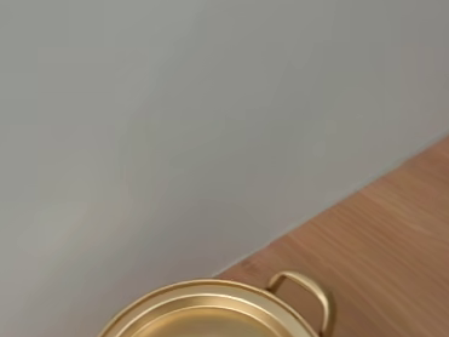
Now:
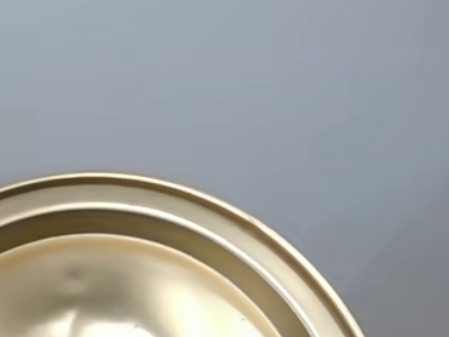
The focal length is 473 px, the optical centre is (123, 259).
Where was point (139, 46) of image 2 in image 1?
out of view
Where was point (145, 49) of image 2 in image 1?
out of view
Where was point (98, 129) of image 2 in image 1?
out of view
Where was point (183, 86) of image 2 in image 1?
out of view
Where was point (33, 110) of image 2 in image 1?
out of view
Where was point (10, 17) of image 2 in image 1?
out of view
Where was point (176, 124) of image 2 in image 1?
out of view
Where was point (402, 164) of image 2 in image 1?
out of view
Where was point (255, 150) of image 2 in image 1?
out of view
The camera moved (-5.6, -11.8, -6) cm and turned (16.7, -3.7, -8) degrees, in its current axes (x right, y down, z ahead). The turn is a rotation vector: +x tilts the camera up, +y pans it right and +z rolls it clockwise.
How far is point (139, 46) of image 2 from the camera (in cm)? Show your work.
In image 1: out of view, so can't triangulate
Depth: about 23.2 cm
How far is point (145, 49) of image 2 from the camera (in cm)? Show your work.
In image 1: out of view, so can't triangulate
Depth: about 23.3 cm
